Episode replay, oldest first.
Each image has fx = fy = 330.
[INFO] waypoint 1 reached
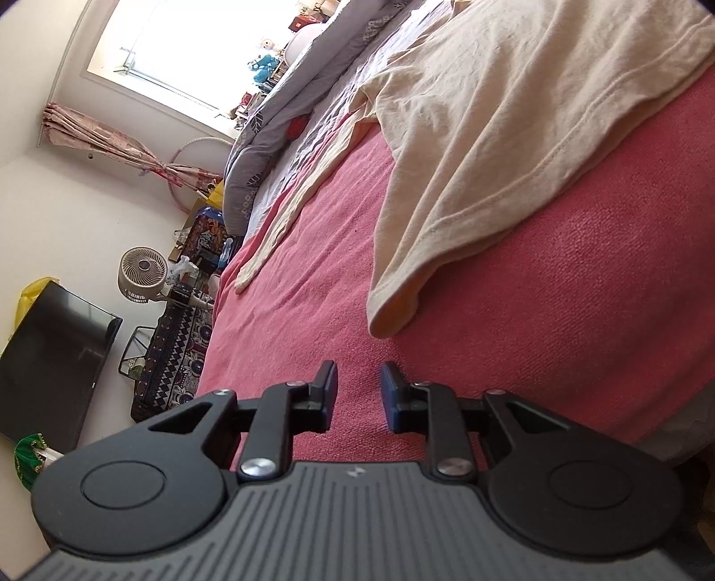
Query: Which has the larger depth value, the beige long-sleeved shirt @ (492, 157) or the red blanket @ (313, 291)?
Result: red blanket
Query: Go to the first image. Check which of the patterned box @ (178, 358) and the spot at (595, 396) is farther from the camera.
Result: patterned box @ (178, 358)
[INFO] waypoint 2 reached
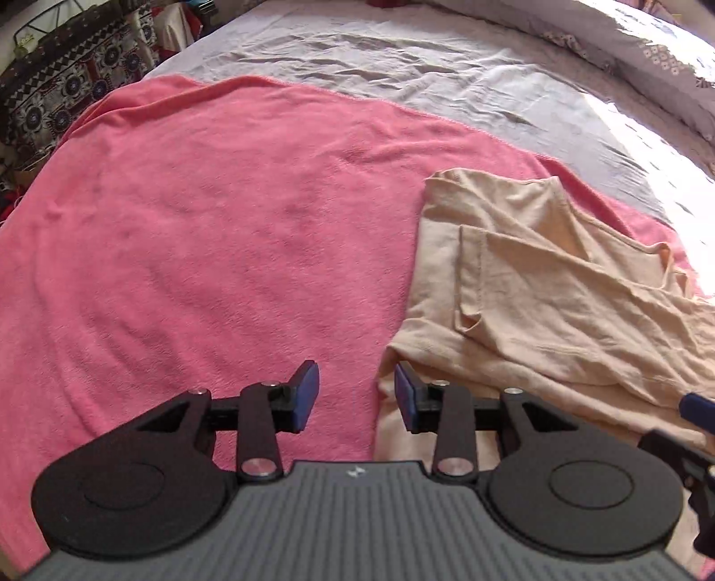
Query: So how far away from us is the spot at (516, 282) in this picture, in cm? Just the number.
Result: 21.5
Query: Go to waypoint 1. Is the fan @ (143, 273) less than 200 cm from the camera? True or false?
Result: true
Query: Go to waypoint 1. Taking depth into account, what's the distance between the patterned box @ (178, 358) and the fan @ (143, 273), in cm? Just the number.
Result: 44.7
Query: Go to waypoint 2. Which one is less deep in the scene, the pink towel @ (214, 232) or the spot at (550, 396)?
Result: spot at (550, 396)
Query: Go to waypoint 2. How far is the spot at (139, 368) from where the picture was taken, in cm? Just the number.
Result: 18.6
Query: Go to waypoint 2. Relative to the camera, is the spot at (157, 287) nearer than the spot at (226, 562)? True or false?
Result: false
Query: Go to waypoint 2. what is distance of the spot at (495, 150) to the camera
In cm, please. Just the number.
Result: 30.9
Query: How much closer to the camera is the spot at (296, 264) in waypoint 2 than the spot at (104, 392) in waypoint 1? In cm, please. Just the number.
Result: 97.8
